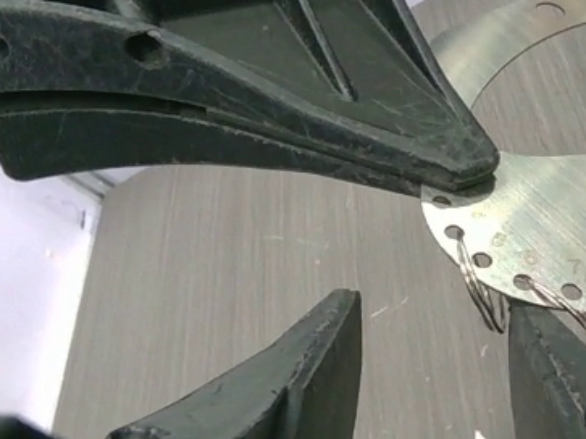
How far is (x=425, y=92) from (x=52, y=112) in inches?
3.42

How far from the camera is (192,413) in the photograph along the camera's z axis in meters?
0.087

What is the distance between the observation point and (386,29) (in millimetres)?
179

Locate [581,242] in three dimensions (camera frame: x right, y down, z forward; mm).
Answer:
(61, 5, 138)

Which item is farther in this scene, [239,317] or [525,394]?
[239,317]

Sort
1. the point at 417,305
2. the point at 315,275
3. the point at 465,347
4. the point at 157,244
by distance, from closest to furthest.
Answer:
the point at 465,347 < the point at 417,305 < the point at 315,275 < the point at 157,244

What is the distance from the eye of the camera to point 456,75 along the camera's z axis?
183mm

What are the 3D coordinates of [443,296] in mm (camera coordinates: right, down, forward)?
(123, 63, 557)

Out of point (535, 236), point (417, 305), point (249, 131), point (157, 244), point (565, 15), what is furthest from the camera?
point (157, 244)

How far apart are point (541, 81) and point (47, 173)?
51.3 cm

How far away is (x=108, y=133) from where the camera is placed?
182mm

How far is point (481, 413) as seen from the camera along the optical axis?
48.0 cm

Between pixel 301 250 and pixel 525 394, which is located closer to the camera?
pixel 525 394

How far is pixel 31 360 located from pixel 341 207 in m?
0.442

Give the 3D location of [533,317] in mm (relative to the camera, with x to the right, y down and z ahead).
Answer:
(43, 18, 119)

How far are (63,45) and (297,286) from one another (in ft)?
1.745

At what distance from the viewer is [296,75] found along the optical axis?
0.167 m

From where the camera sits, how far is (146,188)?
991 millimetres

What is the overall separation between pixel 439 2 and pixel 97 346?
1.823 ft

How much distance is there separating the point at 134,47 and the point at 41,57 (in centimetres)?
2.0

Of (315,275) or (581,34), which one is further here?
(315,275)

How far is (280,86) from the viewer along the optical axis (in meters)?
0.160

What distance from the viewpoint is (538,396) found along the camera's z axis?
0.094 metres
